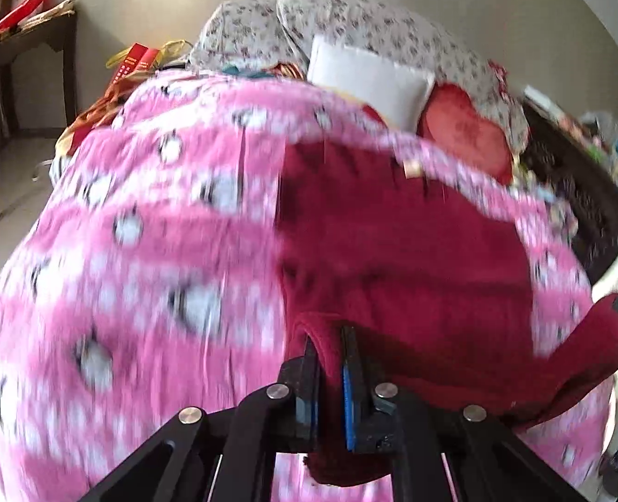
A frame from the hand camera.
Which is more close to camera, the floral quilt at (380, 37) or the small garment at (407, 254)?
small garment

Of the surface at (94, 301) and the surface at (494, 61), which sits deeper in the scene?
surface at (494, 61)

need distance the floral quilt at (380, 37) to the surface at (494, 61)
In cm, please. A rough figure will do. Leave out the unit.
73

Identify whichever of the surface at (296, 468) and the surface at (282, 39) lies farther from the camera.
surface at (282, 39)

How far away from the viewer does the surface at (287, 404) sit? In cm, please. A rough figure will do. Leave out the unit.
7

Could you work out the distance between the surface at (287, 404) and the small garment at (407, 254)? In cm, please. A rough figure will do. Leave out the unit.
27

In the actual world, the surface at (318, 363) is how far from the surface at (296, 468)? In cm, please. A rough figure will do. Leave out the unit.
16

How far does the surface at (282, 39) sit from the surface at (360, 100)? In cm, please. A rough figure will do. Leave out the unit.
35

